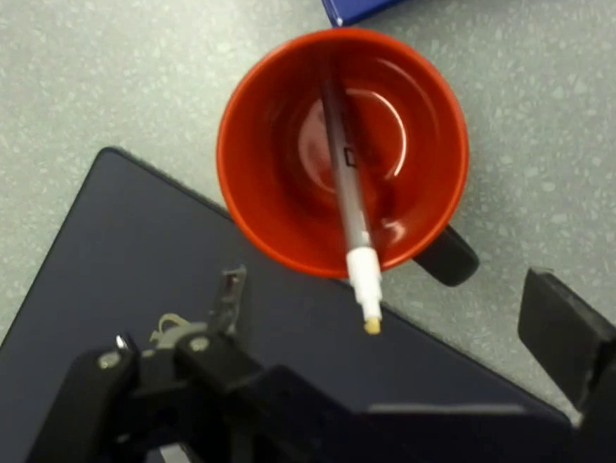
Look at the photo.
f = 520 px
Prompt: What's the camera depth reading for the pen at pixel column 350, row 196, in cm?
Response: 19.7cm

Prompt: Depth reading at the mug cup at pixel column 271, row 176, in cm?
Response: 23.5cm

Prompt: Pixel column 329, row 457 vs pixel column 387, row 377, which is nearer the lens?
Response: Pixel column 329, row 457

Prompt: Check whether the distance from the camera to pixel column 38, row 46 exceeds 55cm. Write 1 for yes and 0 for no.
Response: 0

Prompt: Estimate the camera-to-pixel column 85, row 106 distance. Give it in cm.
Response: 27.6cm

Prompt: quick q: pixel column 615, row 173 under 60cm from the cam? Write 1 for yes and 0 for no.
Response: 1

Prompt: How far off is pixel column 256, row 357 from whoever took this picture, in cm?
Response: 28.2cm

